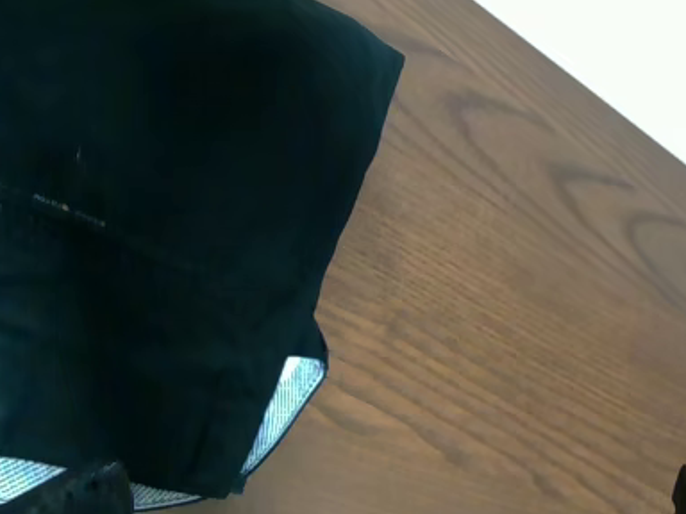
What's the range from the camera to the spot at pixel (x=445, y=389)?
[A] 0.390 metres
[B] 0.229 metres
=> A
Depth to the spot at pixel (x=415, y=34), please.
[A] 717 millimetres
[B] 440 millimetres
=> B
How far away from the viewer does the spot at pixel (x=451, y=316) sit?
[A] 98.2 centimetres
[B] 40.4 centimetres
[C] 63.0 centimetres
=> B
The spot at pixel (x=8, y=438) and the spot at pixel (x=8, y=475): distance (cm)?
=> 1.5 centimetres.
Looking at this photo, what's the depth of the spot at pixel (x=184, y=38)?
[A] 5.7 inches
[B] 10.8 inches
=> B
